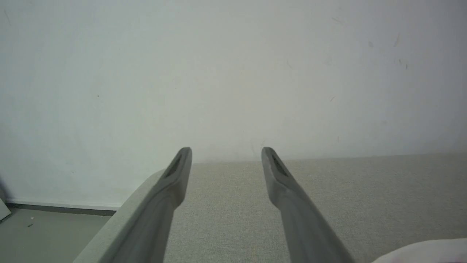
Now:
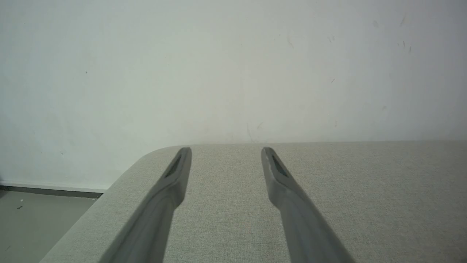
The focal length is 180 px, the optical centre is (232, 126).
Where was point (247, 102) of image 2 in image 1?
[250, 121]
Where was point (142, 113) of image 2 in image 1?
[150, 134]
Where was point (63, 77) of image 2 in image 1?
[77, 101]
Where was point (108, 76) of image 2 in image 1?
[119, 100]
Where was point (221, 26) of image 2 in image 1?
[223, 52]
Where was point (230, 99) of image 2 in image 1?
[234, 118]
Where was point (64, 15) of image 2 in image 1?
[78, 45]
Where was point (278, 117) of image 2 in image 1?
[282, 133]
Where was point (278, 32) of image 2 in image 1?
[278, 55]
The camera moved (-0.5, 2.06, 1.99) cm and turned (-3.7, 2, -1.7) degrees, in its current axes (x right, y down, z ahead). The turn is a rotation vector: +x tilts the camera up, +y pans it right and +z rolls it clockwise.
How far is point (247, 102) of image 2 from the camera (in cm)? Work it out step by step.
In image 1: (250, 121)
Lens distortion: small
With the camera's turn undone = (250, 121) rotated by (3.7, -2, 1.7) degrees = (244, 110)
Parallax in y = 110 - 102 = 8 px, too small to triangulate
Depth ≈ 54.8 cm
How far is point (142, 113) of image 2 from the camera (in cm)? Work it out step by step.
In image 1: (150, 134)
Lens distortion: small
With the camera's turn undone = (150, 134) rotated by (3.7, -2, 1.7) degrees = (142, 120)
Parallax in y = 120 - 113 = 7 px, too small to triangulate
Depth ≈ 61.6 cm
